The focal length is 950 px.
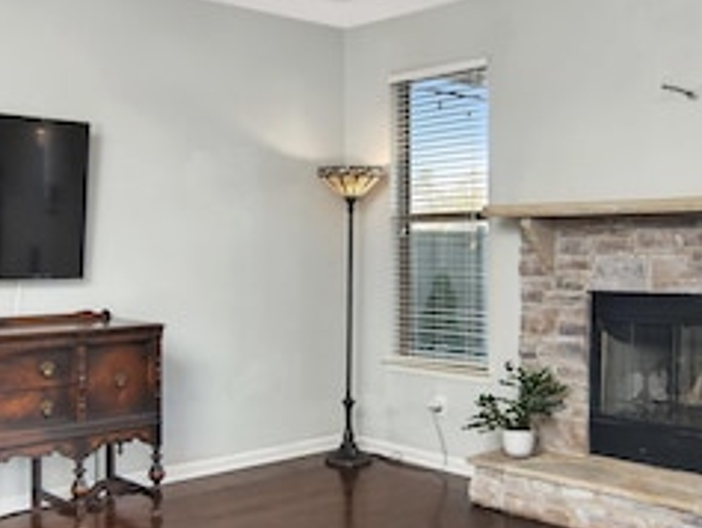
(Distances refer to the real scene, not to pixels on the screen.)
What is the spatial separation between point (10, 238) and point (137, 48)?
4.11 feet

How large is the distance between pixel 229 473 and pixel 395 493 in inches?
39.6

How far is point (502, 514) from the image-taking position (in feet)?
15.1

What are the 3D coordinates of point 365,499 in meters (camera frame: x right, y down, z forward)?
(0.08, 1.19, 4.91)

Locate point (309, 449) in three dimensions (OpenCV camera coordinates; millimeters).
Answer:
(-248, 1122, 5871)

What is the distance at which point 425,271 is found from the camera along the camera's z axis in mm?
5777

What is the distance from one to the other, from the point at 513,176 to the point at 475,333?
95 cm

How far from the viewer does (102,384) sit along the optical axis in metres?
4.44

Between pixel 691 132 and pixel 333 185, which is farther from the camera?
pixel 333 185

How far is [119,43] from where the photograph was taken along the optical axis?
5043 mm

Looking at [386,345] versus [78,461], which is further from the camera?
[386,345]

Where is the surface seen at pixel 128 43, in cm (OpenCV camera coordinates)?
(-118, -118, 508)

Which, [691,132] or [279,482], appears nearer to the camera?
[691,132]

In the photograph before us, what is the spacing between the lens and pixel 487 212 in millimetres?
5041

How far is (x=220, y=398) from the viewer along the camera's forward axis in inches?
215

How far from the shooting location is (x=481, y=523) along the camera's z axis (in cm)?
447

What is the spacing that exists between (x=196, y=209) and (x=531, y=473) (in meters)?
2.32

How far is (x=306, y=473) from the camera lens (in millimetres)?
5435

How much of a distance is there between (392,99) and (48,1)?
6.84 ft

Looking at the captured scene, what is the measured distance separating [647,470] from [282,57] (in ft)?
10.3

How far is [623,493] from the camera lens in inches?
161
